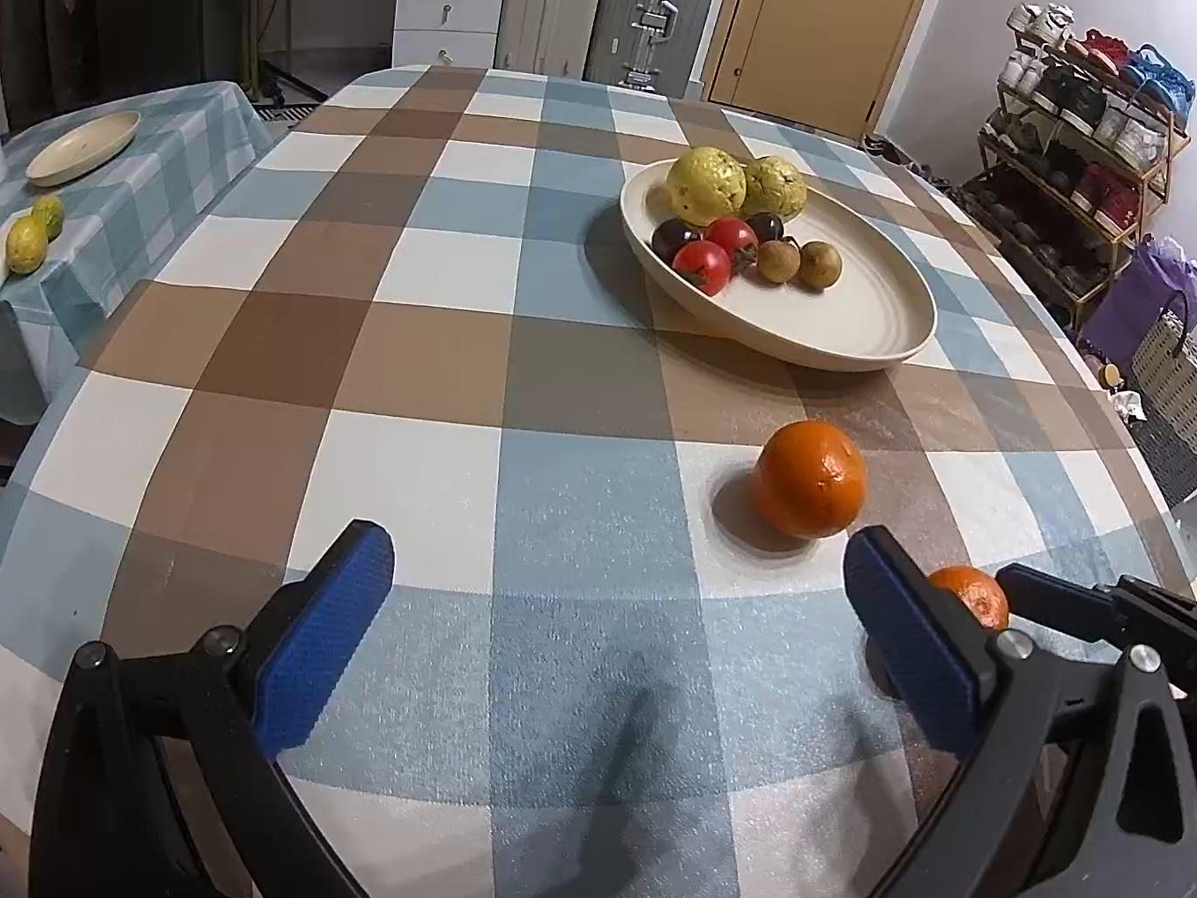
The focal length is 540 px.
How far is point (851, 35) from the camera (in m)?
2.24
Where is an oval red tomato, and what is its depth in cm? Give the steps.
Location: (702, 263)
Opposite edges: (682, 247), (727, 281)
Apparent size = √((727 - 682)² + (281 - 247)²) = 56 px
Physical size ≈ 3.2 cm
Distance from the camera = focal length · physical size / apparent size = 540 · 3.2 / 56 = 30.9 cm
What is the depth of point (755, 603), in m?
0.19
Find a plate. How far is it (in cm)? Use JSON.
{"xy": [874, 315], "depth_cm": 34.4}
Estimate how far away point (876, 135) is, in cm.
263.3
